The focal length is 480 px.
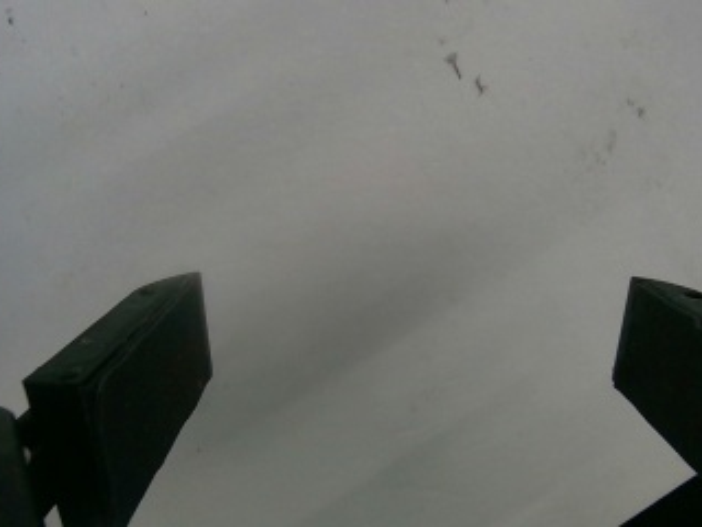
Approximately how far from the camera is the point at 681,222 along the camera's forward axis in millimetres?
152

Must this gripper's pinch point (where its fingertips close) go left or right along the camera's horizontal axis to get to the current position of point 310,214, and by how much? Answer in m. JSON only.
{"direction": "left", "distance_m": 0.024}

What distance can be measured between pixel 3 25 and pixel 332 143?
9.5 cm

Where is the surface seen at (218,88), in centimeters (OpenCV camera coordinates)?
(-3.8, -5.0, 13.8)

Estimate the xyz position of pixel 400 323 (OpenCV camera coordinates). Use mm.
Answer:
(15, 19, 149)

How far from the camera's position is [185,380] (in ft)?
0.29

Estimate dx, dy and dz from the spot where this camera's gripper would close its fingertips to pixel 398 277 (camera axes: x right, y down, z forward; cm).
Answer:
(0.2, -0.3, 3.4)

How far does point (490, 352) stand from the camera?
0.498 feet

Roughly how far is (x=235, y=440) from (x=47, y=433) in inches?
3.71

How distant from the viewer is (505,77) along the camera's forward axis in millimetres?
143

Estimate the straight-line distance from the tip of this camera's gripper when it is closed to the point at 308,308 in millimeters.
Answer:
42

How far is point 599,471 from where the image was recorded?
0.16 m

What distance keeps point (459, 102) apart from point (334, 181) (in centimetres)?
4.5

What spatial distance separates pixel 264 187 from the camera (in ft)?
0.46

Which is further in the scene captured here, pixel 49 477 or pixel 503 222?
pixel 503 222

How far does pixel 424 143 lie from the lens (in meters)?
0.14

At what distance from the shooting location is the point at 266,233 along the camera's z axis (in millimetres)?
143

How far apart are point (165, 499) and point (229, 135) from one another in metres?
0.11

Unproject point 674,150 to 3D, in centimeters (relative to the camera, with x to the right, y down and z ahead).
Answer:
(10.4, -3.6, 15.0)

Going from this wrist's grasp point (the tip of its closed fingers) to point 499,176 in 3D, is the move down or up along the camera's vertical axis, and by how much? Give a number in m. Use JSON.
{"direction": "up", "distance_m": 0.034}

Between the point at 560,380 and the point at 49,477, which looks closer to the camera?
the point at 49,477

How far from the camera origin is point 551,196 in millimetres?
148

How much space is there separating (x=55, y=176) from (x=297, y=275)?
7.4cm

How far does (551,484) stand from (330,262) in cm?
10.6

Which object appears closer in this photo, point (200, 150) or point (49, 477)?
point (49, 477)
